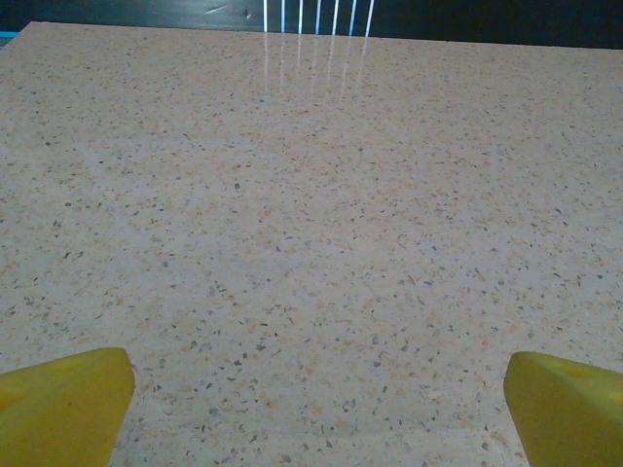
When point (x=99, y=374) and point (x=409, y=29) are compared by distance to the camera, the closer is point (x=99, y=374).
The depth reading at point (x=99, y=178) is 0.238 m.
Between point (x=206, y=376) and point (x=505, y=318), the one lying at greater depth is point (x=505, y=318).
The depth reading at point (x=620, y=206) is 0.256 m.
